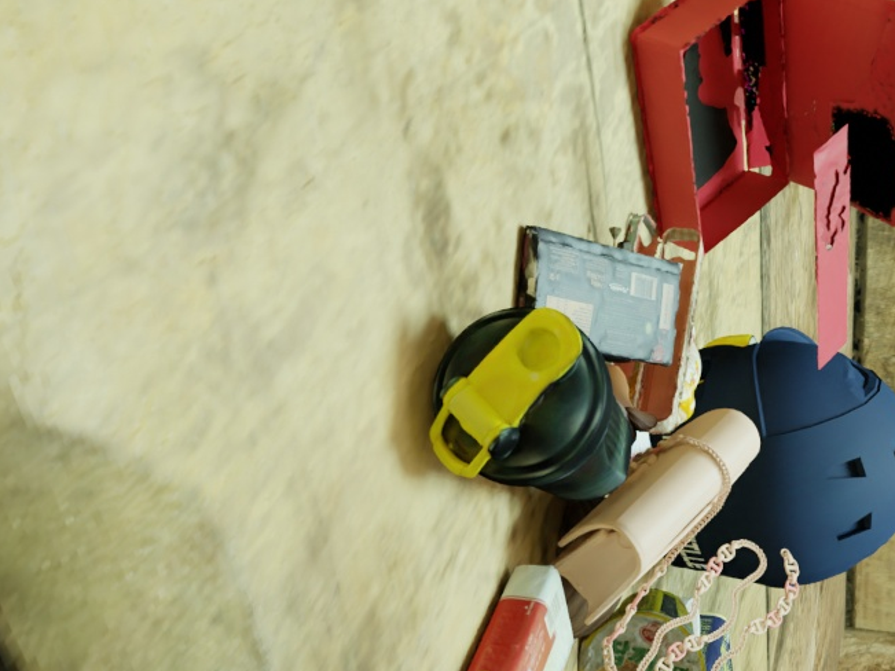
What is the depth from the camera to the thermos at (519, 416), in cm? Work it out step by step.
Opposite edges: (429, 429), (634, 430)
True size across the view ~ 12.0 cm
Size in the image = sqrt((634 - 429)**2 + (430 - 429)**2) = 205 px
Focal length ~ 1260 px
Depth = focal length * true size / size in the image = 1260 * 12.0 / 205 = 73.8 cm
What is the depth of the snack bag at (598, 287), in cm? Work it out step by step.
Opposite edges: (518, 279), (676, 319)
True size across the view ~ 10.8 cm
Size in the image = sqrt((676 - 518)**2 + (319 - 279)**2) = 163 px
Depth = focal length * true size / size in the image = 1260 * 10.8 / 163 = 83.5 cm
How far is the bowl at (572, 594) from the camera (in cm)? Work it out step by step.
Opposite edges: (583, 500), (575, 636)
True size across the view ~ 10.4 cm
Size in the image = sqrt((583 - 575)**2 + (636 - 500)**2) = 136 px
Depth = focal length * true size / size in the image = 1260 * 10.4 / 136 = 96.4 cm
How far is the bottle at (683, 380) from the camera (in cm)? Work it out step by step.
Opposite edges: (692, 325), (647, 432)
True size across the view ~ 9.7 cm
Size in the image = sqrt((692 - 647)**2 + (432 - 325)**2) = 116 px
Depth = focal length * true size / size in the image = 1260 * 9.7 / 116 = 105.4 cm
